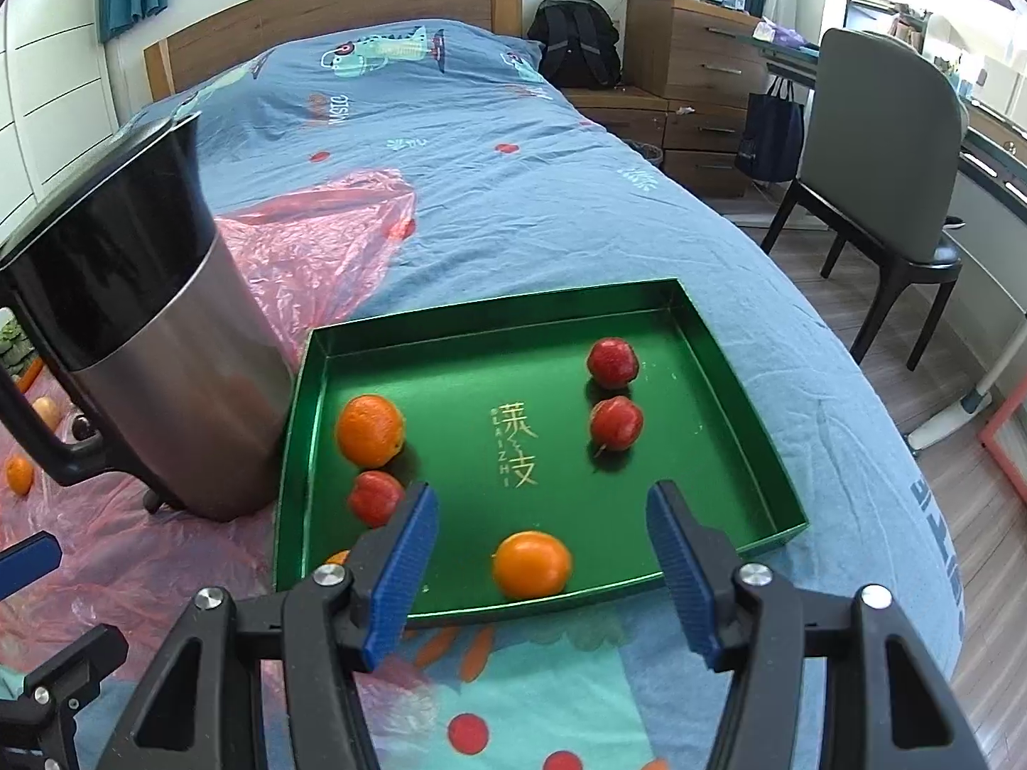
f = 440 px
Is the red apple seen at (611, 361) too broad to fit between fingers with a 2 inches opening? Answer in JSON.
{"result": false}
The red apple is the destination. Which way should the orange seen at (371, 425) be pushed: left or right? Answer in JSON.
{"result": "right"}
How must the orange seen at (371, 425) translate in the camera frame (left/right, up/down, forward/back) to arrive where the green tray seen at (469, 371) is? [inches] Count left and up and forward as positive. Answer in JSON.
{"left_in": -1.9, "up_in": 1.3, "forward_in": 2.9}
